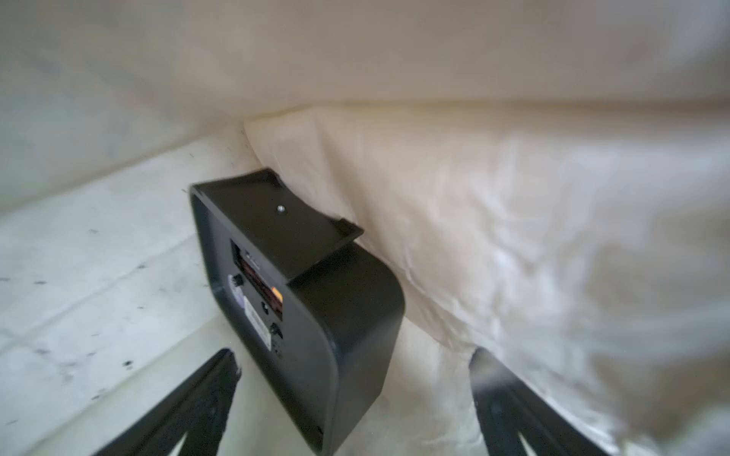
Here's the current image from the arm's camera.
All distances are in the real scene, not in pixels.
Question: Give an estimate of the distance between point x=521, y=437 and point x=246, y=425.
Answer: It comes to 7.1 in.

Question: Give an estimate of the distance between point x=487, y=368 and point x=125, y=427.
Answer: It comes to 8.1 in.

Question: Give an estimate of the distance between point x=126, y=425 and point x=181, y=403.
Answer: It comes to 5.6 in.

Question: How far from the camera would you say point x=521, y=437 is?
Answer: Roughly 2.8 in from the viewpoint.

